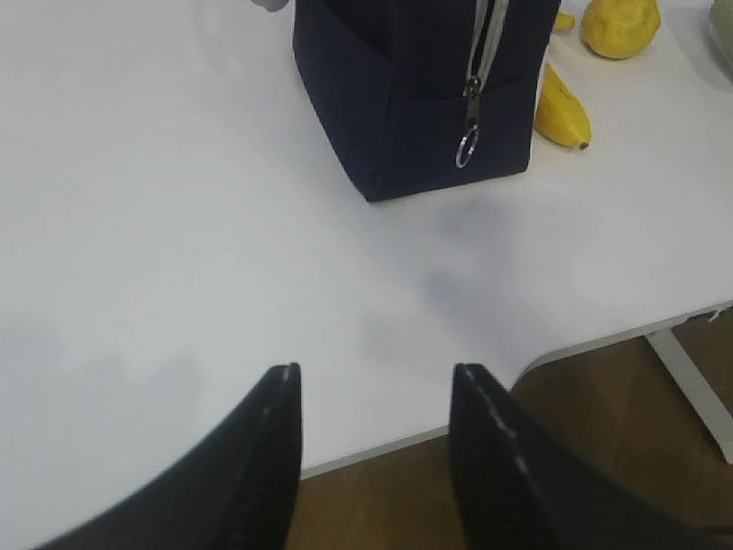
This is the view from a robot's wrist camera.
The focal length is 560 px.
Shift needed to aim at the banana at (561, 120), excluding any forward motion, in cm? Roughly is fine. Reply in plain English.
Needs 16 centimetres to the right and 1 centimetre up to point at the banana at (561, 120).

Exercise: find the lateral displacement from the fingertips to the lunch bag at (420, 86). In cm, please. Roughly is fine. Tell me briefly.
3 centimetres to the right, more or less.

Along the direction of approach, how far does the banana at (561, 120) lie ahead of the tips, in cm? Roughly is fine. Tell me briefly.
Looks like 37 centimetres.

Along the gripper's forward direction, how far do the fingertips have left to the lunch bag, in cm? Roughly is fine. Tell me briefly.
That'd be 27 centimetres.

